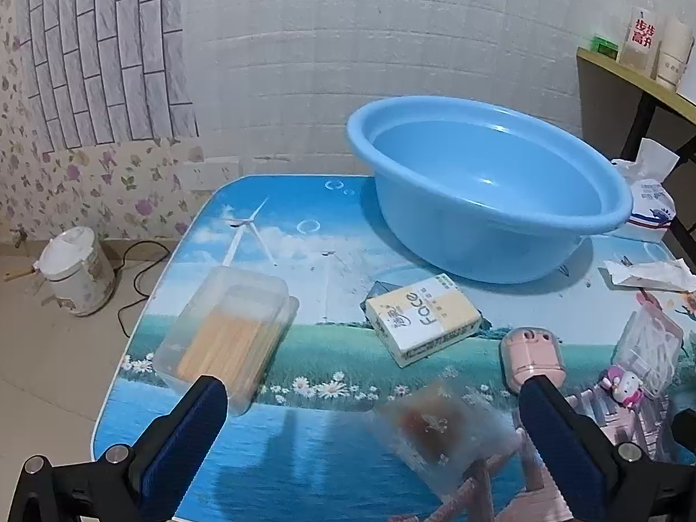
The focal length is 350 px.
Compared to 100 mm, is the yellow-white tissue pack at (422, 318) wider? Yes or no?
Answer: no
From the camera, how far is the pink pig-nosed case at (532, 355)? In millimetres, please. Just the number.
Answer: 193
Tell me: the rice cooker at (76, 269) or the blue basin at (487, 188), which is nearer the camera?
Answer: blue basin
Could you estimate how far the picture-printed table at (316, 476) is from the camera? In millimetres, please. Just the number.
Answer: 161
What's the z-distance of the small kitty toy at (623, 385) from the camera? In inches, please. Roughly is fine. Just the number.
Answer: 7
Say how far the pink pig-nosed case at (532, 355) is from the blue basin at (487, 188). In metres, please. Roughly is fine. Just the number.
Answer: 0.24
